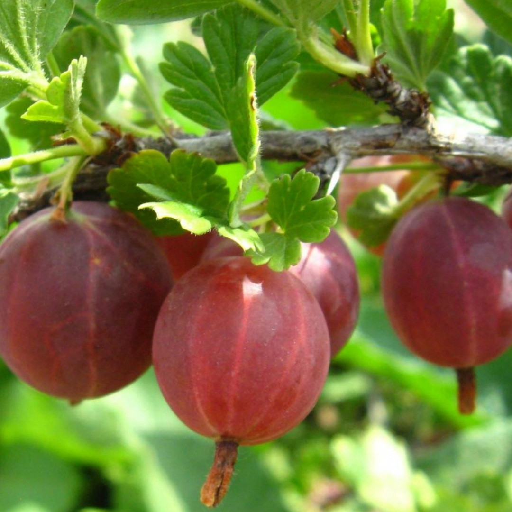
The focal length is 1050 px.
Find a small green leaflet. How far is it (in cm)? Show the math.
Position in the image: (244, 135)
Opposite edges: (241, 224), (251, 53)
Size in pixels = √((251 - 241)² + (224 - 53)²) = 171 px
Real size ≈ 1.9 cm
Depth = focal length × real size / size in pixels = 1050 × 1.9 / 171 = 11.7 cm
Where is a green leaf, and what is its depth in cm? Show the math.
Position in the image: (226, 65)
Opposite edges: (165, 98), (293, 31)
Size in pixels = √((293 - 165)² + (98 - 31)²) = 144 px
Real size ≈ 1.8 cm
Depth = focal length × real size / size in pixels = 1050 × 1.8 / 144 = 13.1 cm
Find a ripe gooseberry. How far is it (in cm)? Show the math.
Position in the image: (239, 357)
Opposite edges: (216, 504), (247, 258)
Size in pixels = √((247 - 216)² + (504 - 258)²) = 248 px
Real size ≈ 2.8 cm
Depth = focal length × real size / size in pixels = 1050 × 2.8 / 248 = 11.9 cm
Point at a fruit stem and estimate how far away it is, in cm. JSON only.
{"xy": [219, 473], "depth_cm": 11.8}
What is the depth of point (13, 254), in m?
0.13
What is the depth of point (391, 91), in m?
0.13
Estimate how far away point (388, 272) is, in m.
0.15
